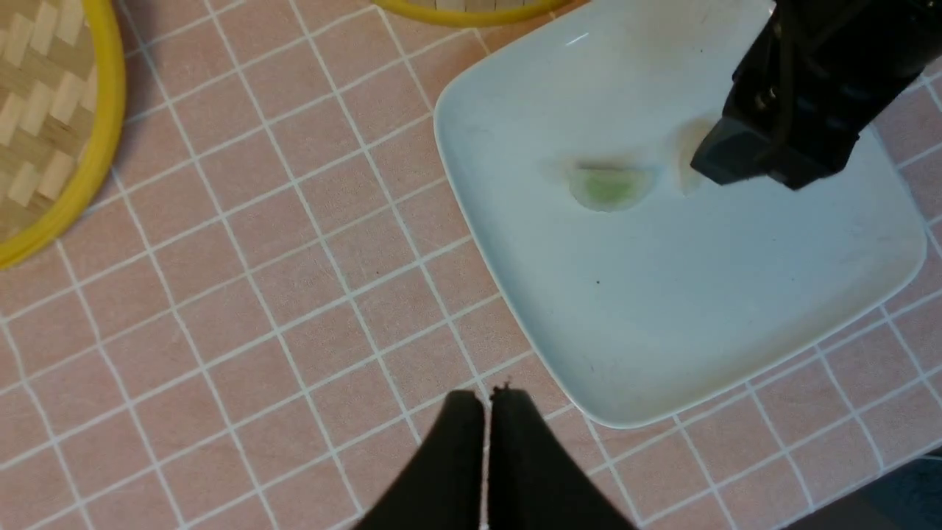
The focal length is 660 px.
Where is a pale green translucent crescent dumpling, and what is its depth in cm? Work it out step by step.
Position in the image: (609, 190)
Opposite edges: (570, 189), (650, 189)
Apparent span = 650 − 570 = 80 px
Real span ≈ 5.1 cm
Distance from the camera = focal length × real span ÷ apparent span = 660 × 5.1 ÷ 80 = 42.1 cm
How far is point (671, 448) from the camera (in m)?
0.396
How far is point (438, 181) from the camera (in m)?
0.410
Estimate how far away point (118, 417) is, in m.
0.394
